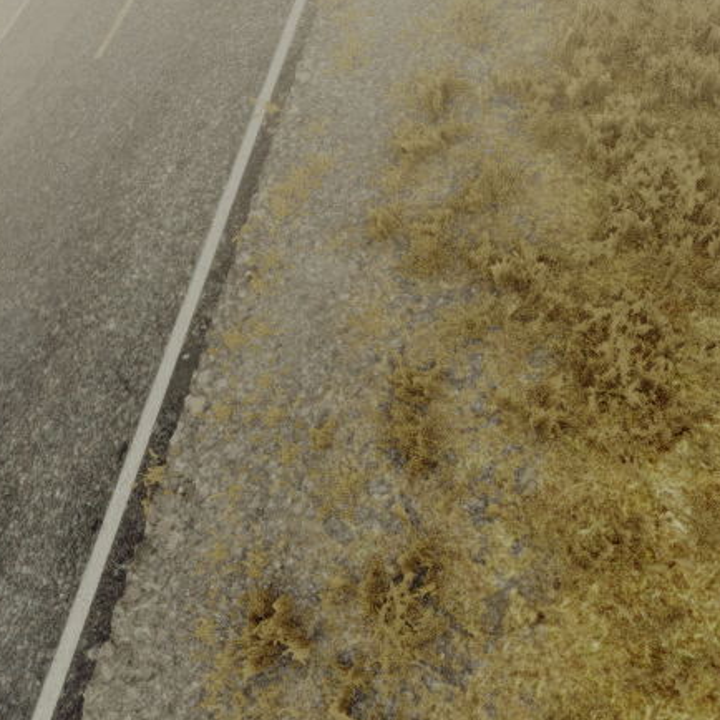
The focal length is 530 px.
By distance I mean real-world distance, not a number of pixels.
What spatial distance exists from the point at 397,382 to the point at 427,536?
127 centimetres

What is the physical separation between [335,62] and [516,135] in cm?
308

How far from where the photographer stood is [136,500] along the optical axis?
5254 mm

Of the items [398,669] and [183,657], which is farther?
[183,657]

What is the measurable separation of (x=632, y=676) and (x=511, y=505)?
1269 millimetres

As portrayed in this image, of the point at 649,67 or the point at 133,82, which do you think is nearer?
the point at 649,67

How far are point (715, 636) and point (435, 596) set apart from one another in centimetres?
184

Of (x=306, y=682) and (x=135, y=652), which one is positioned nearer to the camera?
(x=306, y=682)

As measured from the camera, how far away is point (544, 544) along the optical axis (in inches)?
148

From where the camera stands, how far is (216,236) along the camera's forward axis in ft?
20.4

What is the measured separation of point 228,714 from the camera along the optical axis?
14.2ft

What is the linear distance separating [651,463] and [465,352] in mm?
1695

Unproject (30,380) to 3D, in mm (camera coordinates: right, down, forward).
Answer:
(-3601, 186, 6222)

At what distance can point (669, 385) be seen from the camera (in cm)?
403

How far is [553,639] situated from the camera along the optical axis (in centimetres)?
378

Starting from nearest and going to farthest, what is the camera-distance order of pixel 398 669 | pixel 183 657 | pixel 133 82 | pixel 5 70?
pixel 398 669, pixel 183 657, pixel 133 82, pixel 5 70

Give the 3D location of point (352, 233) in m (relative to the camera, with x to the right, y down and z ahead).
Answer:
(-0.07, -1.40, 5.68)

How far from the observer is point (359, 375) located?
16.4 ft

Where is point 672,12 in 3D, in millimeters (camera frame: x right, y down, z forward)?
(3061, -3403, 4656)

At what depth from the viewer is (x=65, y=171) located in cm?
768

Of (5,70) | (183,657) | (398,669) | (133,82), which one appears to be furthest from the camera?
(5,70)

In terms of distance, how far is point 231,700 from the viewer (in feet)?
14.3

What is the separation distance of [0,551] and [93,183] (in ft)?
15.1
